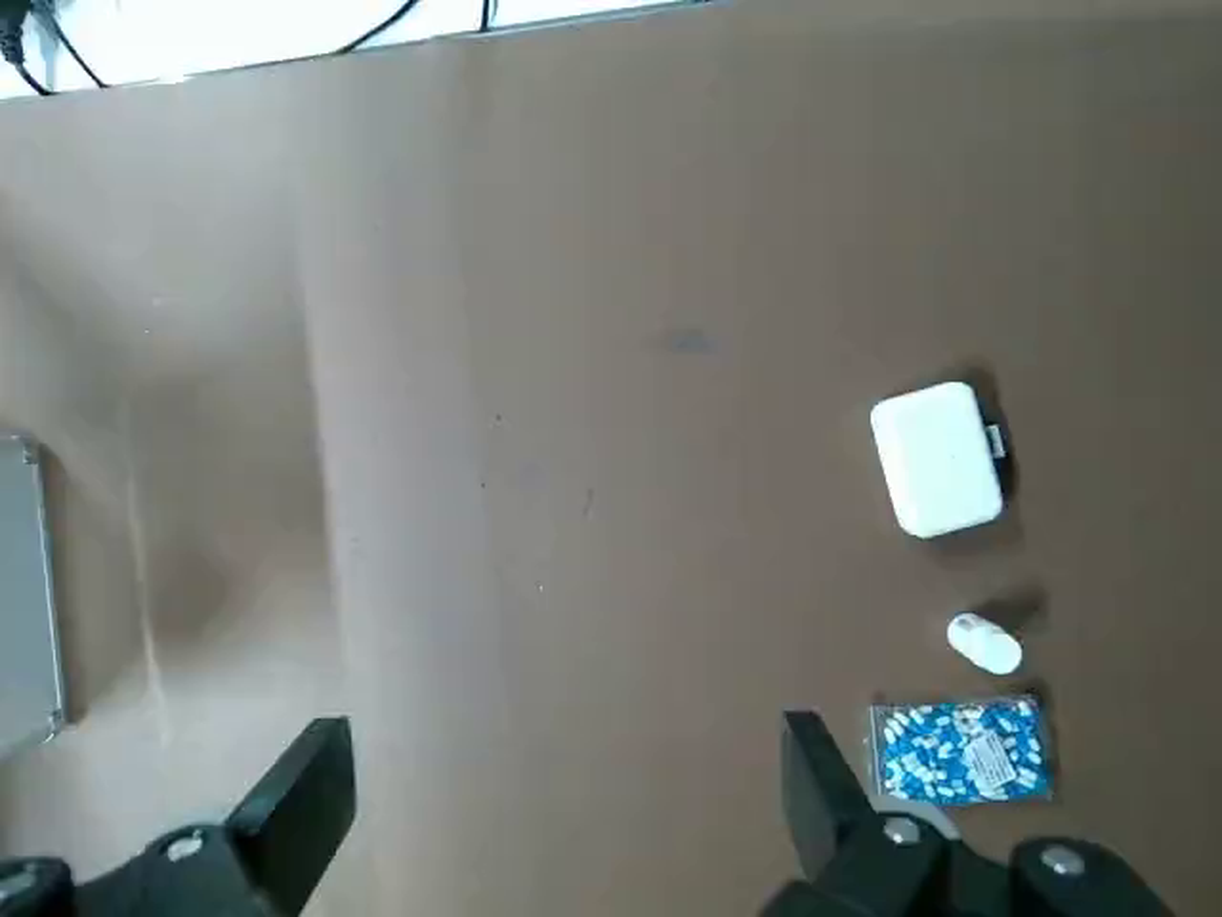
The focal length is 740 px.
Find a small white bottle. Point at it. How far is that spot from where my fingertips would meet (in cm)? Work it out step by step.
Where the fingertips would meet: at (573, 720), depth ~ 15.6 cm
Small white bottle: at (978, 639), depth ~ 54.3 cm
Ahead = object depth - fingertip depth = 54.3 - 15.6 = 38.7 cm
Right of the fingertips ~ 27.8 cm
Down from the fingertips ~ 7.6 cm
Distance = sqrt(ahead**2 + right**2 + down**2) = sqrt(38.7**2 + 27.8**2 + 7.6**2) = 48.3 cm
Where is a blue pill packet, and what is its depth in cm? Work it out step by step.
Pixel: (965, 753)
Edges: (870, 757), (1049, 747)
Span in pixels = sqrt((1049 - 870)**2 + (757 - 747)**2) = 179 px
Actual span ~ 14.0 cm
Depth = focal length * actual span / span in pixels = 740 * 14.0 / 179 = 57.9 cm
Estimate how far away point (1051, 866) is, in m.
0.09
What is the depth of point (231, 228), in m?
0.60
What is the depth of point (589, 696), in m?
0.60
